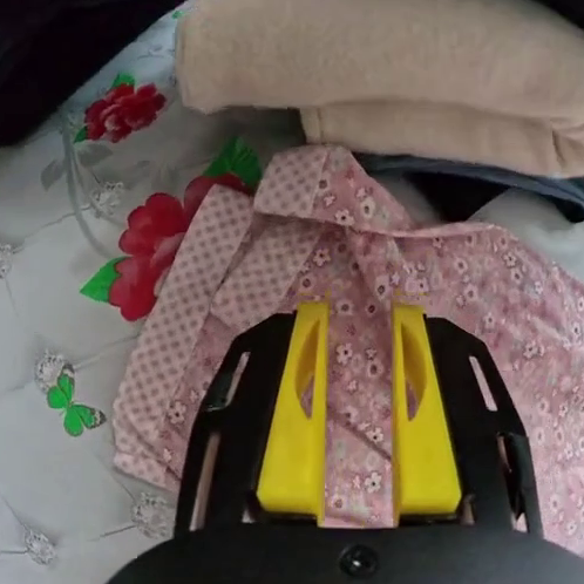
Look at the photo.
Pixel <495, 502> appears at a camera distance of 5.1cm.
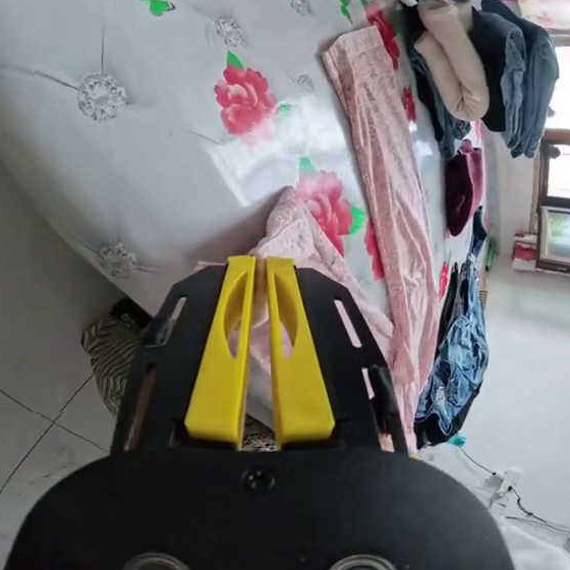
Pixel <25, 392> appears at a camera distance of 71.4cm.
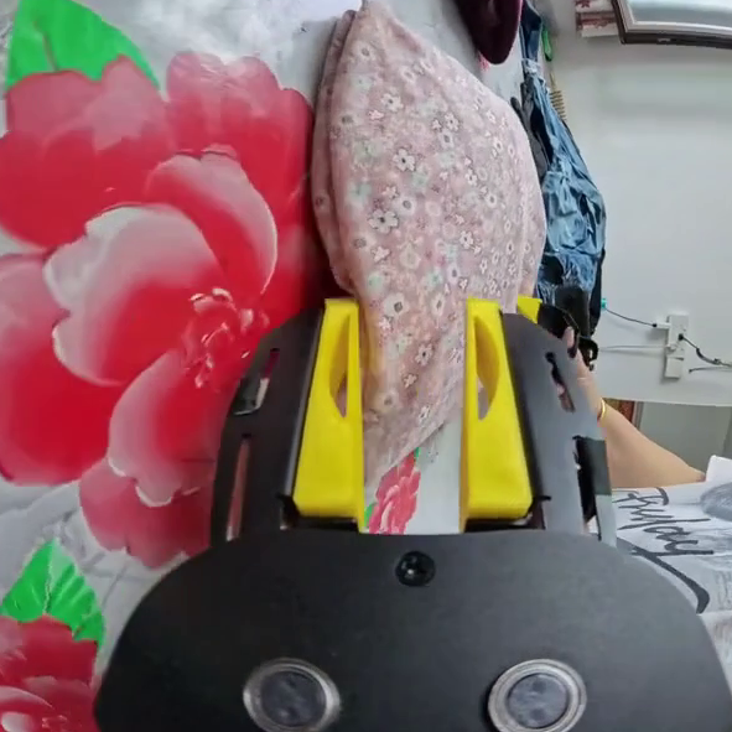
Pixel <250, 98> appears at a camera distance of 11.6cm.
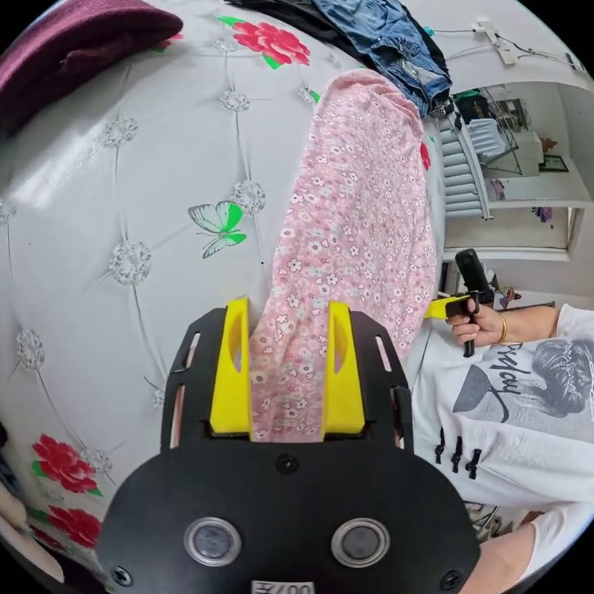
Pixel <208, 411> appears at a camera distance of 6.1cm.
